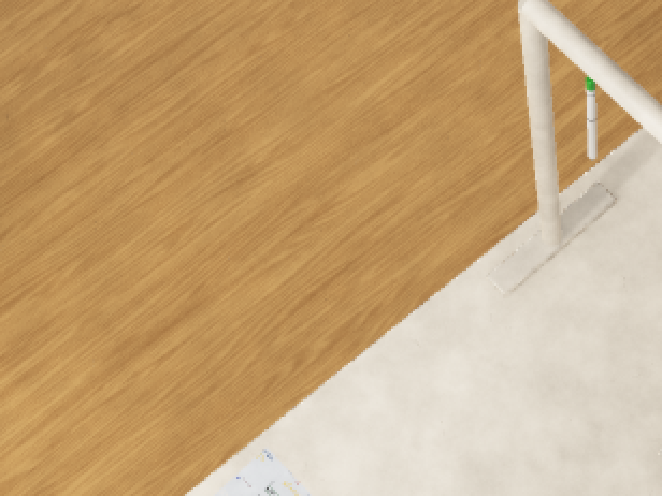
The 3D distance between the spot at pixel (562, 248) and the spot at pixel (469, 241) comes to 0.7 m.
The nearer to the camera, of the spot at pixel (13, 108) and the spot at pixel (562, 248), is the spot at pixel (562, 248).
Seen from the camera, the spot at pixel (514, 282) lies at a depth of 1.6 m.
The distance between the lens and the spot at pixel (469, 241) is 2.4 m.
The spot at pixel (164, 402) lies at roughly 2.3 m from the camera.
